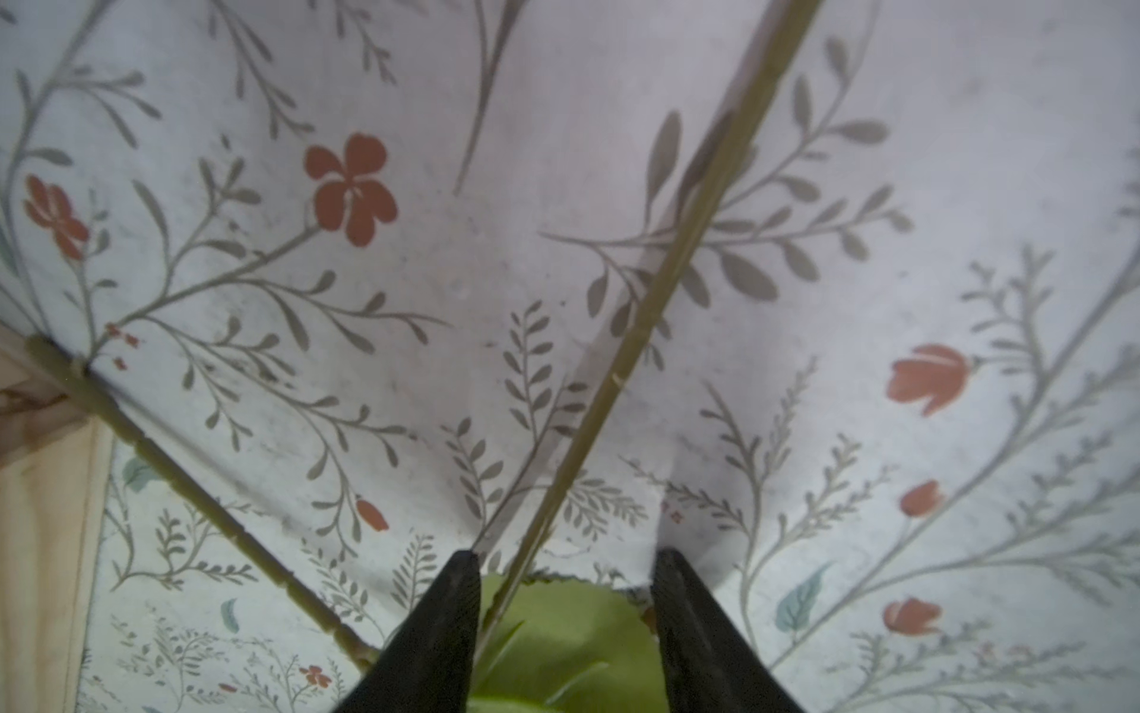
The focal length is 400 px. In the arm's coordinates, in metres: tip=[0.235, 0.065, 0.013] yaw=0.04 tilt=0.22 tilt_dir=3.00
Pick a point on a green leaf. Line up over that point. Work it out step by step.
Green leaf: pixel (575, 624)
Spot straight below the gripper: (573, 553)
Error right in the picture ~ 0.001 m
Error up in the picture ~ -0.020 m
Picture right, in the arm's axes = (cos(yaw), sin(yaw)) = (cos(0.04), sin(0.04)) = (0.999, 0.040)
Picture up, in the arm's axes = (-sin(yaw), cos(yaw)) = (-0.040, 0.999)
Move = error right * picture right + error up * picture up = 0.001 * (0.999, 0.040) + (-0.020) * (-0.040, 0.999) = (0.002, -0.020) m
New position = tip + move = (0.235, 0.065) + (0.002, -0.020) = (0.237, 0.045) m
Length of the move = sqrt(0.002**2 + (-0.020)**2) = 0.02010 m
Already lined up (within 0.02 m)? 0.02010 >= 0.02, so no
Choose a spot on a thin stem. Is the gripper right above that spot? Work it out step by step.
Thin stem: pixel (647, 320)
Spot straight below the gripper: (573, 553)
Error right in the picture ~ 0.013 m
Error up in the picture ~ 0.060 m
Picture right, in the arm's axes = (cos(yaw), sin(yaw)) = (cos(0.04), sin(0.04)) = (0.999, 0.040)
Picture up, in the arm's axes = (-sin(yaw), cos(yaw)) = (-0.040, 0.999)
Move = error right * picture right + error up * picture up = 0.013 * (0.999, 0.040) + 0.060 * (-0.040, 0.999) = (0.011, 0.060) m
New position = tip + move = (0.235, 0.065) + (0.011, 0.060) = (0.246, 0.125) m
Length of the move = sqrt(0.011**2 + 0.060**2) = 0.061 m
Lined up (within 0.02 m)? 0.061 >= 0.02, so no
